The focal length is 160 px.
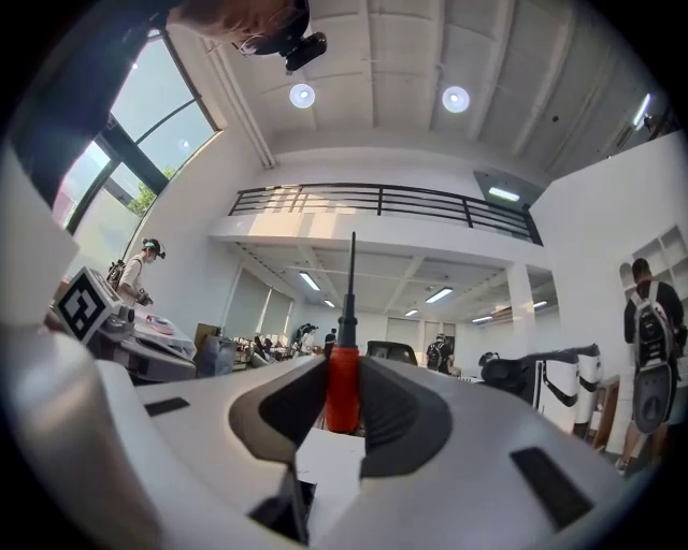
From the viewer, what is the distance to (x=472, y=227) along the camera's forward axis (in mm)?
2197

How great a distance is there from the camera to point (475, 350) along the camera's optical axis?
5471 mm

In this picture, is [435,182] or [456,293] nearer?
[435,182]

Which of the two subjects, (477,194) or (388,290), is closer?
(477,194)

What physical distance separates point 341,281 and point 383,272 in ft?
4.660

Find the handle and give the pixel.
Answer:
[344, 386]

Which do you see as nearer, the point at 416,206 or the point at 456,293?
the point at 416,206

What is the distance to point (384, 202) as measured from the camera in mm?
2557

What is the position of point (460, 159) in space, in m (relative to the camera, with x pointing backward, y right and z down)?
(-2.748, 2.585, -2.643)

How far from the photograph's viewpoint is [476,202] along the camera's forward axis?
236.5 centimetres

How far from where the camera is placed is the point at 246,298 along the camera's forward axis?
4021 millimetres

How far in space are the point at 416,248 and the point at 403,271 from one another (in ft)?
4.022

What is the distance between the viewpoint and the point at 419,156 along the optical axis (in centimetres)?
299.0

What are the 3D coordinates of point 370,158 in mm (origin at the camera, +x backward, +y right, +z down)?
(-3239, 546, -2713)

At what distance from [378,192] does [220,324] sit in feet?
14.351

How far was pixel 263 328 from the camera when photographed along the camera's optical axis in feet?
16.316

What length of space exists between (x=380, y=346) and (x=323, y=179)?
343.2 centimetres

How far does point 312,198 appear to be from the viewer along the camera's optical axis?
2852mm
